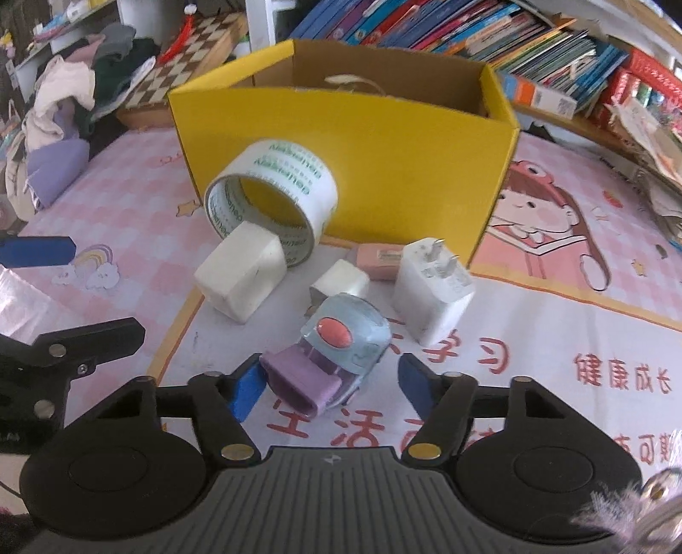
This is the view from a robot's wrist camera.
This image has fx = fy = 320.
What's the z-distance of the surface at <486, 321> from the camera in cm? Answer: about 20.0 centimetres
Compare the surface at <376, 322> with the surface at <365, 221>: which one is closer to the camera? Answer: the surface at <376, 322>
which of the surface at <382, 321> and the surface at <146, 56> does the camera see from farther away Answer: the surface at <146, 56>
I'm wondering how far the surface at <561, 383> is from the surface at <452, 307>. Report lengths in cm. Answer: about 10.9 centimetres
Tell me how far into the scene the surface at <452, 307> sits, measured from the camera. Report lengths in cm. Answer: about 15.7 centimetres
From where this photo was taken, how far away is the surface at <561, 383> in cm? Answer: about 16.7 centimetres
